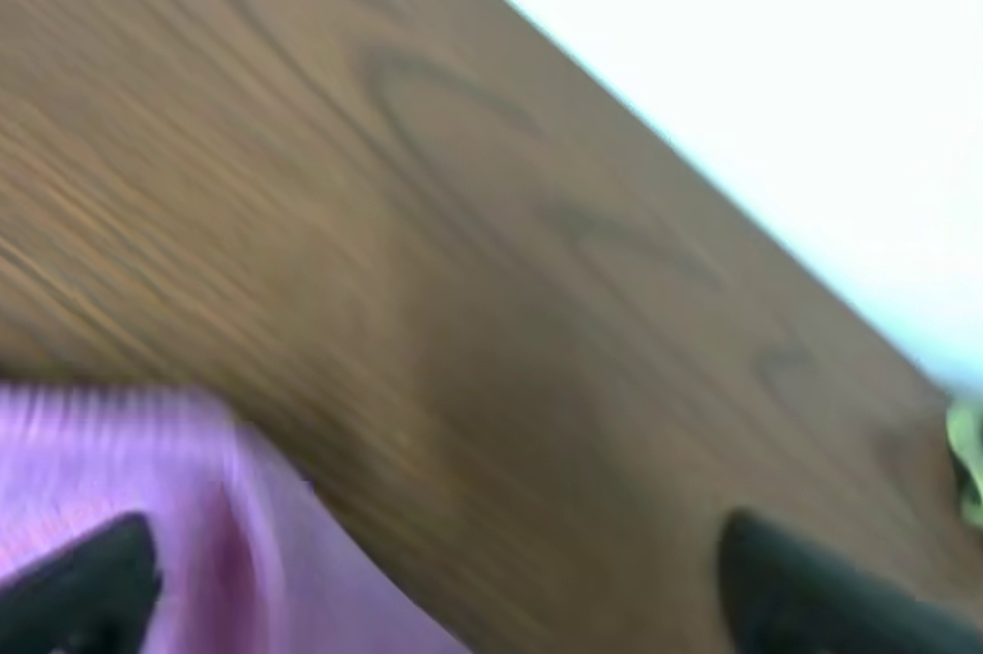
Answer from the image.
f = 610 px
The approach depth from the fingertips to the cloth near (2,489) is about 4.9 centimetres.
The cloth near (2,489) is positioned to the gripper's left.
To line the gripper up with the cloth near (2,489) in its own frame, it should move 10.7 centimetres left and 2.7 centimetres down.
